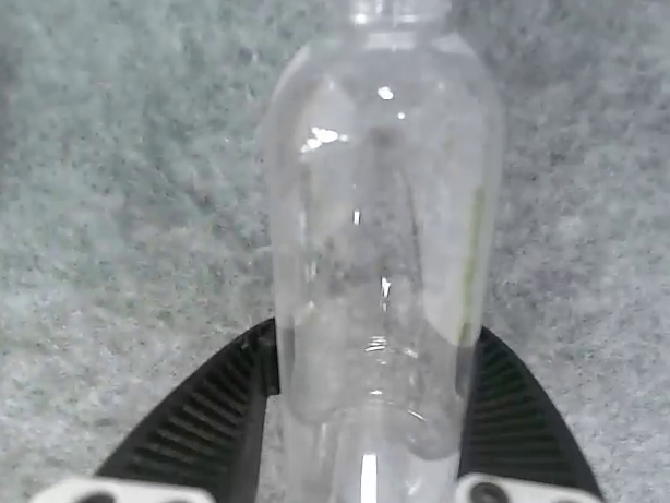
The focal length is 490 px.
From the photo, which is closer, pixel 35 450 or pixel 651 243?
pixel 651 243

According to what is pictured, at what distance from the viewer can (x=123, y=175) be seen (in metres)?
0.139

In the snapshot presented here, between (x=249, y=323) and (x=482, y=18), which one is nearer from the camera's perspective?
(x=482, y=18)

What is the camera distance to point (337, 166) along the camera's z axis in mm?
119

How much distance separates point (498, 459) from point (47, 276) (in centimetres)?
13.3

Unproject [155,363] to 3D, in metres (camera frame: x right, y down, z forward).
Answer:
(-0.056, 0.035, 0.157)

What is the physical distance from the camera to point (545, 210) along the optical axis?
141 millimetres

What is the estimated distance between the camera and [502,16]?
12.5 cm

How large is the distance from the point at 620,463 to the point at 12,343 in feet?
0.668

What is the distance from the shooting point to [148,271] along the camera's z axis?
0.482 ft

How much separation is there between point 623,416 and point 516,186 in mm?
90

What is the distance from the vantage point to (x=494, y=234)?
0.466 ft

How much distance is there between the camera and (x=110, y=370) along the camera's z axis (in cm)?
15.7

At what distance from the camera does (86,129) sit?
13.5 centimetres

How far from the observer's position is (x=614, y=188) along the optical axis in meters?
0.138

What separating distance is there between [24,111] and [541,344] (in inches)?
6.46

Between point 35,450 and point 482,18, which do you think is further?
point 35,450

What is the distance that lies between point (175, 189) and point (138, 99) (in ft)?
0.081

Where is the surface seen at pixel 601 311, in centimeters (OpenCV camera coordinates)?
(8.3, 1.9, 15.1)

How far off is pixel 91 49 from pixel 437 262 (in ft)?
0.344

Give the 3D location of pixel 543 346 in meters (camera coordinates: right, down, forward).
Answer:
(0.066, 0.030, 0.155)
